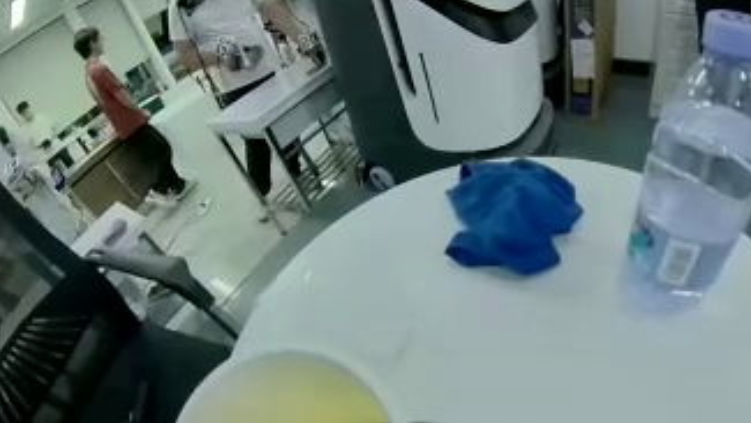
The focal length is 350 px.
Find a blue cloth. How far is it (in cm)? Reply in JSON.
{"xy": [514, 213], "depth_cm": 27.0}
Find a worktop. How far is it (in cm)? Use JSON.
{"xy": [574, 357], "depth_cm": 22.0}
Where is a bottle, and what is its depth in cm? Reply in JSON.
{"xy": [701, 165], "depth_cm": 13.7}
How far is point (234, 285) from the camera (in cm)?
172.0
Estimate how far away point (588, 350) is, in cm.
22.0
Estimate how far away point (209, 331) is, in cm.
126.5
